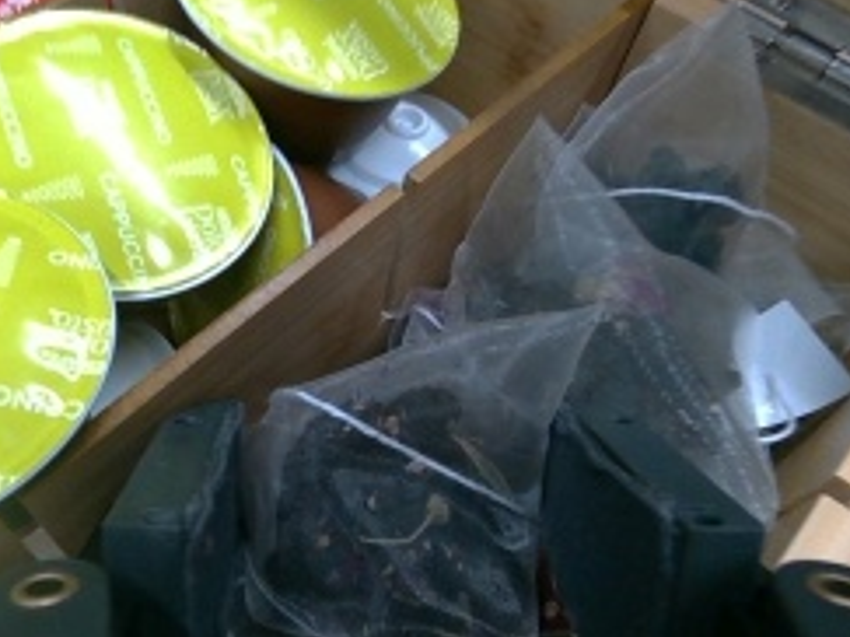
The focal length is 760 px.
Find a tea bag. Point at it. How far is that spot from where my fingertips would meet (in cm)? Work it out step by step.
Where the fingertips would meet: at (387, 449), depth ≈ 11.2 cm
Tea bag: at (393, 449), depth ≈ 9.1 cm
Ahead = object depth − fingertip depth = 9.1 − 11.2 = -2.1 cm
Right of the fingertips ≈ -0.1 cm
Down from the fingertips ≈ -0.1 cm
Straight-line distance = √(ahead² + right² + down²) = √((-2.1)² + (-0.1)² + (-0.1)²) = 2.1 cm
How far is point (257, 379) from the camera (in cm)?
11.1
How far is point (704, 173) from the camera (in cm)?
12.1
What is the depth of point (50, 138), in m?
0.12
